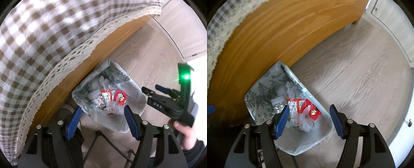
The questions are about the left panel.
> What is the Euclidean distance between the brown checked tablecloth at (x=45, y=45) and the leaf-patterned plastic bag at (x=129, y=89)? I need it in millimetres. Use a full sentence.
The brown checked tablecloth at (x=45, y=45) and the leaf-patterned plastic bag at (x=129, y=89) sit about 358 millimetres from each other.
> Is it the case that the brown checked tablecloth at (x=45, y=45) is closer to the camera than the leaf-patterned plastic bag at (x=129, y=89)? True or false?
True
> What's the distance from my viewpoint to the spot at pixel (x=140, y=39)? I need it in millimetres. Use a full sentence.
The spot at pixel (x=140, y=39) has a depth from the camera of 560 millimetres.
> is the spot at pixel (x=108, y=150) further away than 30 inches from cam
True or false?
False
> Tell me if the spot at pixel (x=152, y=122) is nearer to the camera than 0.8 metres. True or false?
True
